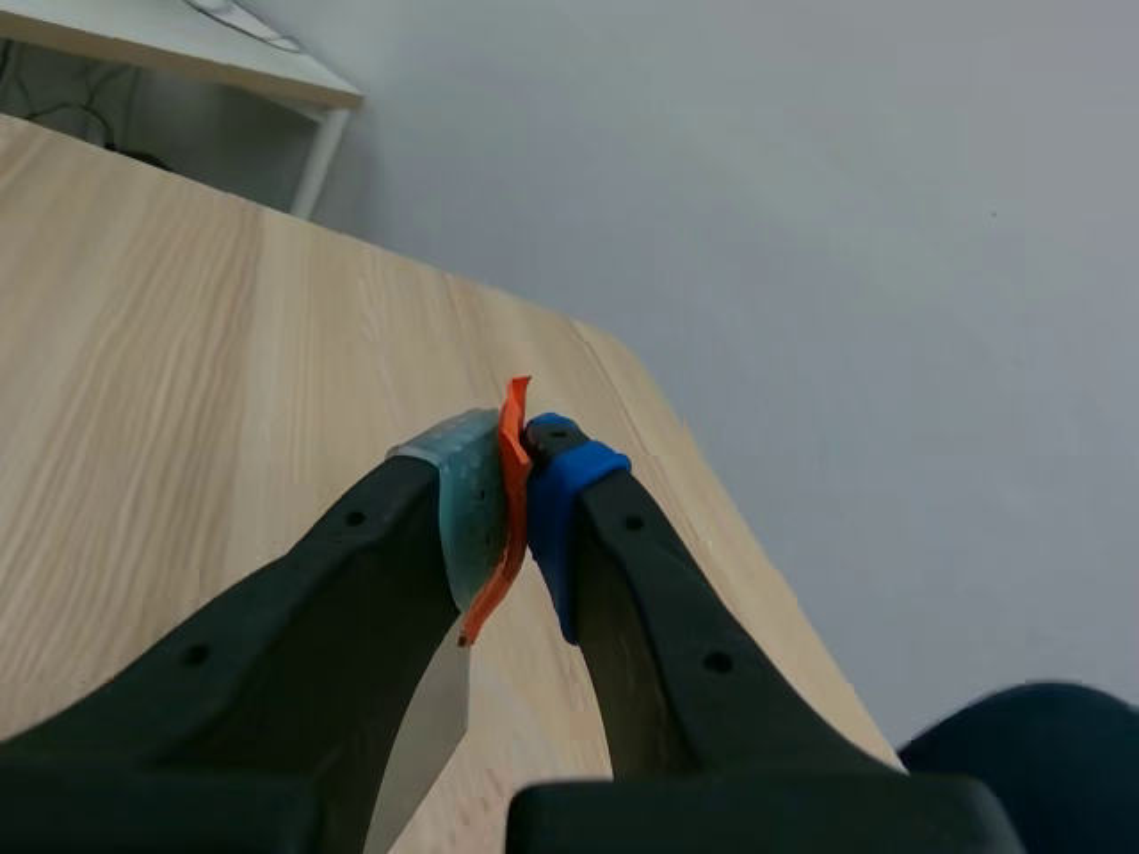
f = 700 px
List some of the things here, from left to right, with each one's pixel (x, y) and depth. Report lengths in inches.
white desk: [171, 36], 32.1 in
black cable: [285, 43], 41.8 in

